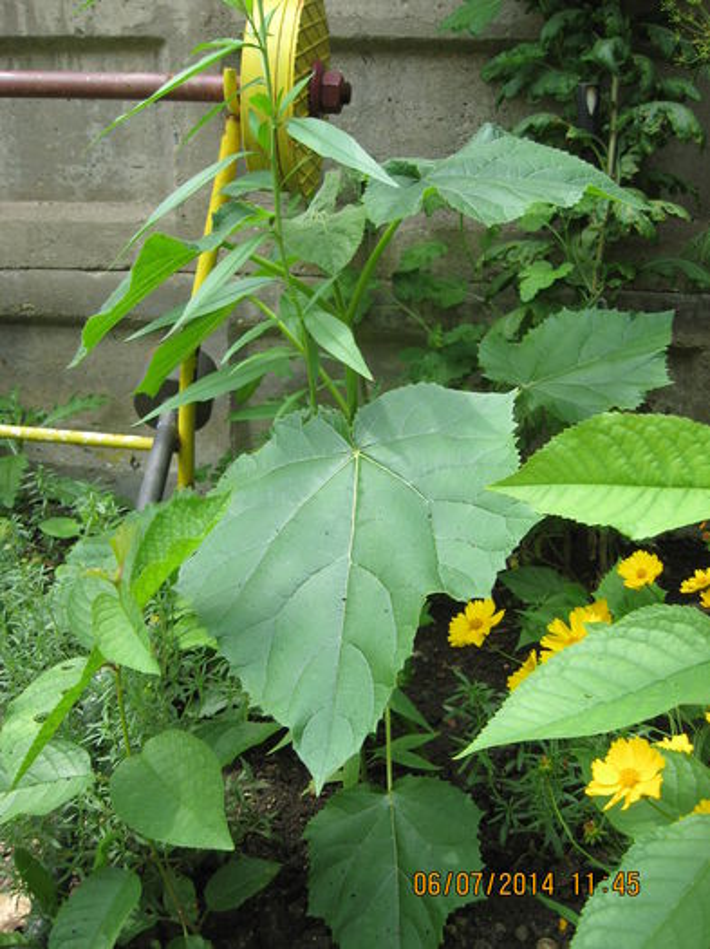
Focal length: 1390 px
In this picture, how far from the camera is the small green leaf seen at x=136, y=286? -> 117.1 centimetres
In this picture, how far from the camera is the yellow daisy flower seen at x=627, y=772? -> 99.8 centimetres
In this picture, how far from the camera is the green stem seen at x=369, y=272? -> 132.1 centimetres
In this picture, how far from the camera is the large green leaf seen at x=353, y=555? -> 109.8 centimetres
